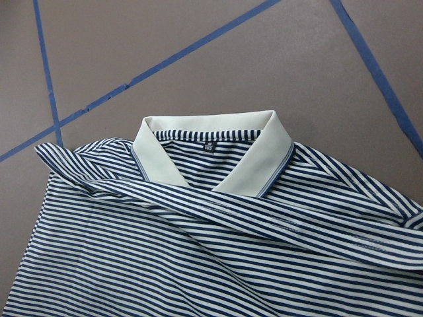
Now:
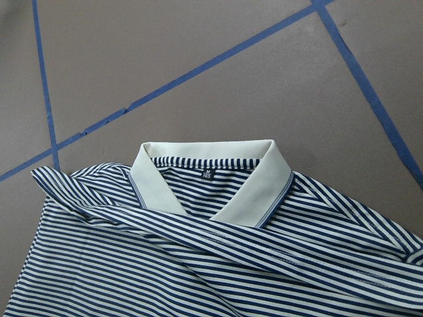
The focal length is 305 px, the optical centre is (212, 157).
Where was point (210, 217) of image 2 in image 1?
[212, 188]
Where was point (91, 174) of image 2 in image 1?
[94, 149]
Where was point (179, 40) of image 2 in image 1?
[179, 14]
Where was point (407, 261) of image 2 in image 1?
[405, 226]
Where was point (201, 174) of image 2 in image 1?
[203, 147]
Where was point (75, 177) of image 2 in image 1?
[78, 153]
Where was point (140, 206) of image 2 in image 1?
[143, 179]
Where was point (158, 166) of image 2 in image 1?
[161, 139]
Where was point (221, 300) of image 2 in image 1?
[223, 268]
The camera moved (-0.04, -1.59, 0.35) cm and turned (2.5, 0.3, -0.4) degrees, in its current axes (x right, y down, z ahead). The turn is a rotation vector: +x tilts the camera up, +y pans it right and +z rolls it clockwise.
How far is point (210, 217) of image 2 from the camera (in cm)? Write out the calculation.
Match in image 1: (212, 188)
Lens distortion: small
With the camera's turn undone = (212, 188) rotated by (-2.5, -0.3, 0.4) degrees = (210, 202)
Disparity in y = 202 - 217 = -15 px
Pixels from centre = 202 - 157 = 45 px
Depth = (focal length * move down - pixels from centre * move ahead) / disparity = (305 * (-1.59) - 45 * 0.35) / (-15) = (-484.95 - 15.75) / (-15) = -500.7 / (-15) = 33.4 cm
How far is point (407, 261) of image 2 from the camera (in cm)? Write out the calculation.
Match in image 1: (405, 226)
Lens distortion: small
With the camera's turn undone = (405, 226) rotated by (-2.5, -0.3, 0.4) degrees = (404, 241)
Disparity in y = 241 - 261 = -20 px
Pixels from centre = 241 - 157 = 84 px
Depth = (focal length * move down - pixels from centre * move ahead) / disparity = (305 * (-1.59) - 84 * 0.35) / (-20) = (-484.95 - 29.4) / (-20) = -514.35 / (-20) = 25.7 cm
